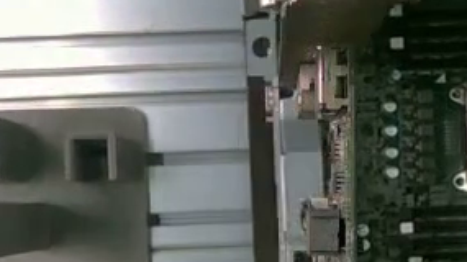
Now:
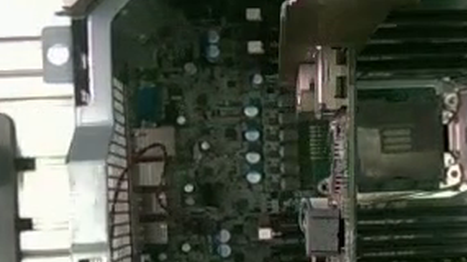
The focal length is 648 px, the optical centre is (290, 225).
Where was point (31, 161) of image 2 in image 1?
[160, 156]
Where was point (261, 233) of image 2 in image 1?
[403, 227]
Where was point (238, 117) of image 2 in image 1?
[374, 112]
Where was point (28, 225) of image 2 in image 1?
[157, 220]
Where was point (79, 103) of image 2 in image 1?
[283, 96]
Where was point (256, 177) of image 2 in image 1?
[394, 172]
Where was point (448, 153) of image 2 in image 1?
out of view
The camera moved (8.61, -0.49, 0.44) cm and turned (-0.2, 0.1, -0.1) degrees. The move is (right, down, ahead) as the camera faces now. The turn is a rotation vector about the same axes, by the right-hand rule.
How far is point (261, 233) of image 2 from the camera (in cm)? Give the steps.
In image 1: (403, 227)
Lens distortion: small
Without the rotation = (403, 227) rotated by (0.2, -0.1, 0.1) degrees = (402, 225)
Disparity in x = 402 − 261 = 141 px
Pixels from centre = 402 − 290 = 112 px
Depth = (focal length × move right − pixels from centre × move ahead) ÷ disparity = (648 × 8.61 − 112 × 0.44) ÷ 141 = (5579.28 − 49.28) ÷ 141 = 5530 ÷ 141 = 39.2 cm
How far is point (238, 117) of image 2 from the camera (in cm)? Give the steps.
In image 1: (374, 112)
Lens distortion: small
Without the rotation = (374, 112) rotated by (0.2, -0.1, 0.1) degrees = (373, 110)
Disparity in x = 373 − 238 = 135 px
Pixels from centre = 373 − 290 = 83 px
Depth = (focal length × move right − pixels from centre × move ahead) ÷ disparity = (648 × 8.61 − 83 × 0.44) ÷ 135 = (5579.28 − 36.52) ÷ 135 = 5542.76 ÷ 135 = 41.1 cm
